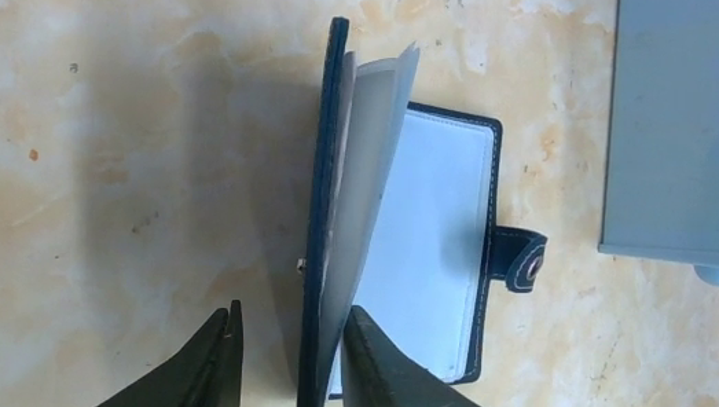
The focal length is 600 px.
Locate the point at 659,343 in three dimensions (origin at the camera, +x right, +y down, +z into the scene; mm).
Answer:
(158, 75, 330)

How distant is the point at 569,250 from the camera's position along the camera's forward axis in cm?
27.8

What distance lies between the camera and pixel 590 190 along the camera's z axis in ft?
0.937

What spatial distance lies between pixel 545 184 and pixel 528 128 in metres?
0.026

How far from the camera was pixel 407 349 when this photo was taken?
0.218 metres

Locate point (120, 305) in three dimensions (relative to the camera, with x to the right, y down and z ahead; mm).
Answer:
(-66, 28, 157)

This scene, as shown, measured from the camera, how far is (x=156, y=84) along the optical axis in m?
0.162

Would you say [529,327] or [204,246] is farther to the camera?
[529,327]

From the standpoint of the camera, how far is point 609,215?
0.961 feet

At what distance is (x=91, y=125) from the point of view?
0.497 ft

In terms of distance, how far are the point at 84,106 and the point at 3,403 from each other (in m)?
0.080

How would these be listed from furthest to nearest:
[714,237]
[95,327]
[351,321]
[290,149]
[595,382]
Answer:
[595,382]
[714,237]
[290,149]
[95,327]
[351,321]

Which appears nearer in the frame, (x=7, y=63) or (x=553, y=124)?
(x=7, y=63)

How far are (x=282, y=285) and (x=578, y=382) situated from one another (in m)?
0.172

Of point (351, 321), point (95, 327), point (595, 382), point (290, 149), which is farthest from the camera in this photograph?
point (595, 382)

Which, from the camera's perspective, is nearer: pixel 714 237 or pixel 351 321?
pixel 351 321

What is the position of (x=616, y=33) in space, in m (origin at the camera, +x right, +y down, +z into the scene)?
(0.117, -0.077, 0.292)

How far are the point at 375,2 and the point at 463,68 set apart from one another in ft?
0.150

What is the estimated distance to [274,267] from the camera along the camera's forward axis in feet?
0.612

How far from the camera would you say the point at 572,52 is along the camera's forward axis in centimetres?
27.2

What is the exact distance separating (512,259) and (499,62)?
0.078 meters

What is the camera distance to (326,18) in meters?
0.195

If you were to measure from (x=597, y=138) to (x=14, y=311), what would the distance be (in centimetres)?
25.0
